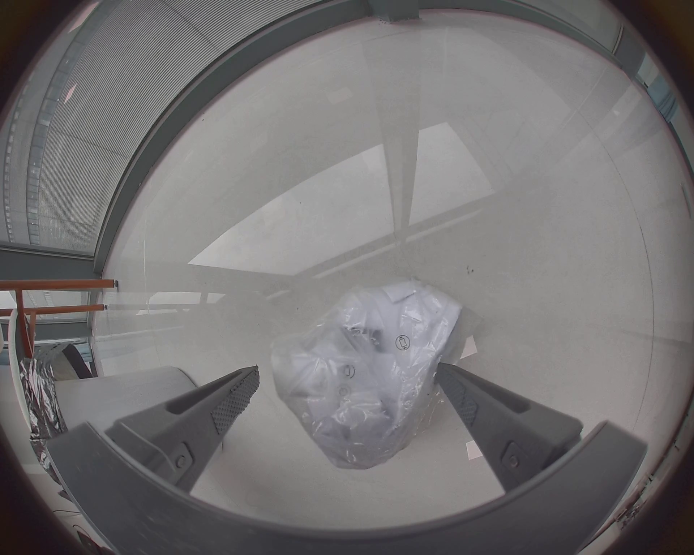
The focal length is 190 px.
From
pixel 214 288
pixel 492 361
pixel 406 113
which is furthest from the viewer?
pixel 214 288

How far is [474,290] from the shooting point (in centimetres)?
11.7

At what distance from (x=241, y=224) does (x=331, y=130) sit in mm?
132

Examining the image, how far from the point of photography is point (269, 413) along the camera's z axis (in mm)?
165

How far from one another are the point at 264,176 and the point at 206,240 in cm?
10.6

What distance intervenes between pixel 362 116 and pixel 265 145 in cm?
11.2

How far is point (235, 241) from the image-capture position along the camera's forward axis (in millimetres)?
180

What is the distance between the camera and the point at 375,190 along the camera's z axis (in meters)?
0.142

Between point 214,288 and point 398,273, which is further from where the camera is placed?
point 214,288

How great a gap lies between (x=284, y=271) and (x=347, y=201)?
3.17 inches

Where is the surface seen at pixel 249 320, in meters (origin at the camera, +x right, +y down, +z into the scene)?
(-0.096, 0.042, 0.172)

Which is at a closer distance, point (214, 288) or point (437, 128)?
point (437, 128)

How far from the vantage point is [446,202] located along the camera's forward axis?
4.89 inches

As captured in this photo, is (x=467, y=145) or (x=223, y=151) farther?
(x=223, y=151)

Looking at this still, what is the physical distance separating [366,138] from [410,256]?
115 mm

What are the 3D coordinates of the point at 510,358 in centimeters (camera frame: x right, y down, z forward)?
(12.2, 5.9, 10.5)

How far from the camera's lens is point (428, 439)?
0.393 ft

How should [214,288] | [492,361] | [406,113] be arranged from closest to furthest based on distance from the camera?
[492,361] < [406,113] < [214,288]

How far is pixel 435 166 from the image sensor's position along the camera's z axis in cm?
12.7

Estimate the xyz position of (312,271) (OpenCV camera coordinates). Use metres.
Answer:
(-0.028, -0.005, 0.154)

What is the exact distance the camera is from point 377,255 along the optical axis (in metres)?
0.139

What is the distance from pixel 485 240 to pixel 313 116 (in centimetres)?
20.4

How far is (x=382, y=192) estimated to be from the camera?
0.458 ft
